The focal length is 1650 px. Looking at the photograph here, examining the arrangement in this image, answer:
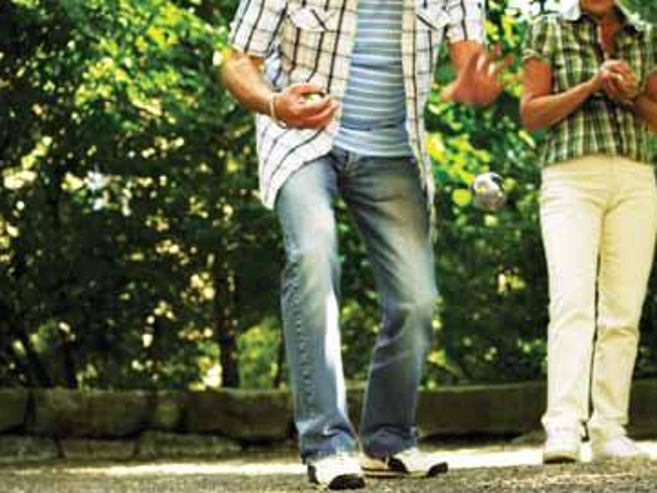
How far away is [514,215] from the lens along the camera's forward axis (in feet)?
31.7

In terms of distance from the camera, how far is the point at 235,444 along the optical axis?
8.80m

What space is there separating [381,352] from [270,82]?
0.92 metres

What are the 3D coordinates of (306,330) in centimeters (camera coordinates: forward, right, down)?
(488, -6, 25)

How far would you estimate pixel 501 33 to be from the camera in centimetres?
1103

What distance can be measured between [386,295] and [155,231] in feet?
15.0

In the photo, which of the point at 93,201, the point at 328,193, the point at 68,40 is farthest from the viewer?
the point at 93,201

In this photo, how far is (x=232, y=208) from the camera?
9578 millimetres

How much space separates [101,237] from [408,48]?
14.9ft

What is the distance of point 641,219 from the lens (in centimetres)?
567

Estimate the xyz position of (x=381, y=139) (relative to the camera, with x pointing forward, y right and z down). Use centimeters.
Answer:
(509, 16, -33)

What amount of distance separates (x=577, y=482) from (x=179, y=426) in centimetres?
439

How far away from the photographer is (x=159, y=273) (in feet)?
31.6

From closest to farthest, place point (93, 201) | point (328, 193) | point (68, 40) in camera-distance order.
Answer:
point (328, 193), point (68, 40), point (93, 201)

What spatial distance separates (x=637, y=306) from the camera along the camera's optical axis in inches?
224

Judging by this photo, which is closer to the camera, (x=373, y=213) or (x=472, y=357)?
(x=373, y=213)

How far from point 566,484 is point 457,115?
638 cm

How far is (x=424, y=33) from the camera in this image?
5.12m

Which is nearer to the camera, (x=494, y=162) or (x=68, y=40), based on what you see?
(x=68, y=40)

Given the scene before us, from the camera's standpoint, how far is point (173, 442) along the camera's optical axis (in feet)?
28.7

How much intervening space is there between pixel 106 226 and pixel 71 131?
67cm

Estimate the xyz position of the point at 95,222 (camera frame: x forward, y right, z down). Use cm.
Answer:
(934, -131, -13)
